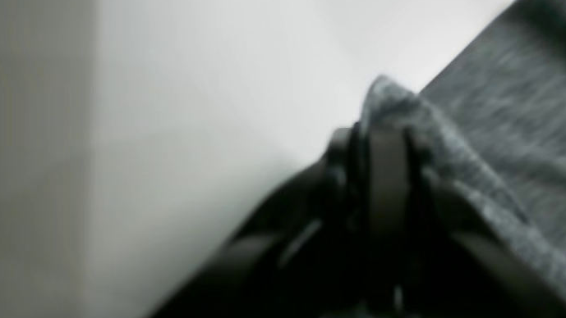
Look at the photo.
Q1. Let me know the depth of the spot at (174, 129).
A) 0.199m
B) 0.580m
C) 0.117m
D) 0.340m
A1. A

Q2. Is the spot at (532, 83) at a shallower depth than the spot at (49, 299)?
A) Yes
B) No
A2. B

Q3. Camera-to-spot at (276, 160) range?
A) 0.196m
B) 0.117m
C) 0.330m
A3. A

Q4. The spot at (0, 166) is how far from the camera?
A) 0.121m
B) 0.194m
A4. B

